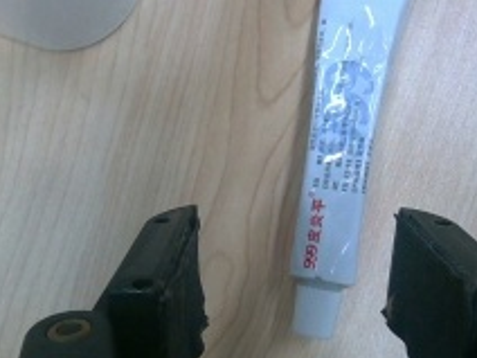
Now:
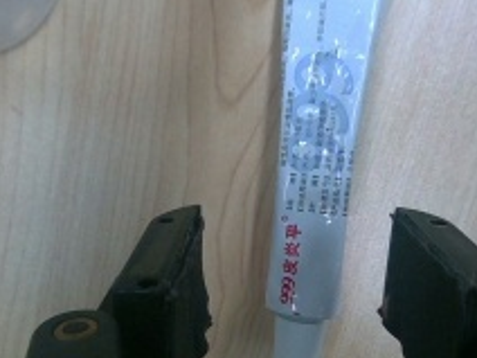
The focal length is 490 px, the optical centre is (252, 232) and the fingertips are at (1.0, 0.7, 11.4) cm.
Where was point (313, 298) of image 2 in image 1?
[334, 264]
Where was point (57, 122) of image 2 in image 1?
[118, 109]
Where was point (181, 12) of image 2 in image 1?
[232, 27]
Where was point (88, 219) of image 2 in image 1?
[135, 194]
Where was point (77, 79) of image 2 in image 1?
[140, 75]
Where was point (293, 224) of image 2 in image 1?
[318, 199]
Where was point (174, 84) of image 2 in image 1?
[221, 83]
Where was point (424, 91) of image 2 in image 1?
[431, 104]
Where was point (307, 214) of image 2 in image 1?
[330, 191]
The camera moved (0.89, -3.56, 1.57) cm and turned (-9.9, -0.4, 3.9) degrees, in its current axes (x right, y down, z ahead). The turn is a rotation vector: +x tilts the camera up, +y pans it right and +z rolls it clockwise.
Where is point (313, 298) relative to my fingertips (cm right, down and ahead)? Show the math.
In image 1: (334, 264)
Lens distortion: small
Corrected for the turn = (334, 264) rotated by (9.9, 0.4, -3.9) degrees = (337, 173)
Parallax in y = 173 - 298 = -125 px
Pixels from centre = 173 - 232 = -59 px
Depth = (focal length * move down - pixels from centre * move ahead) / parallax = (490 * (-3.56) - (-59) * 1.57) / (-125) = (-1744.4 - (-92.63)) / (-125) = -1651.77 / (-125) = 13.2 cm
Right of the camera = (x - centre x) * depth / focal length = (313 - 252) * 13.2 / 490 = 1.6 cm
Down from the camera = (y - centre y) * depth / focal length = (298 - 232) * 13.2 / 490 = 1.8 cm
Offset = (right, down, depth) - fingertips = (1.6, 1.8, 13.2) - (1.0, 0.7, 11.4) = (0.6, 1.1, 1.8) cm
Between the fingers? maybe
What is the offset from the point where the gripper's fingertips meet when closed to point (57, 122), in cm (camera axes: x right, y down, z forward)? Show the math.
In image 1: (118, 109)
Lens distortion: small
Corrected for the turn = (118, 109) rotated by (9.9, 0.4, -3.9) degrees = (102, 25)
Parallax in y = 25 - 122 = -97 px
Pixels from centre = 25 - 232 = -207 px
Depth = (focal length * move down - pixels from centre * move ahead) / parallax = (490 * (-3.56) - (-207) * 1.57) / (-97) = (-1744.4 - (-324.99)) / (-97) = -1419.41 / (-97) = 14.6 cm
Right of the camera = (x - centre x) * depth / focal length = (57 - 252) * 14.6 / 490 = -5.8 cm
Down from the camera = (y - centre y) * depth / focal length = (122 - 232) * 14.6 / 490 = -3.3 cm
Offset = (right, down, depth) - fingertips = (-5.8, -3.3, 14.6) - (1.0, 0.7, 11.4) = (-6.8, -4.0, 3.2) cm
Between the fingers? no
